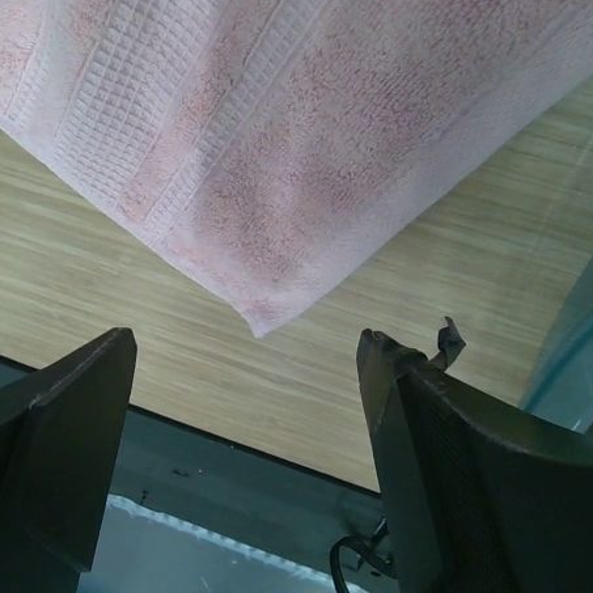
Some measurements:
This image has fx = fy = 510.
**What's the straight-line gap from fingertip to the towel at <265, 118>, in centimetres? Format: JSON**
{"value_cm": 7.0}

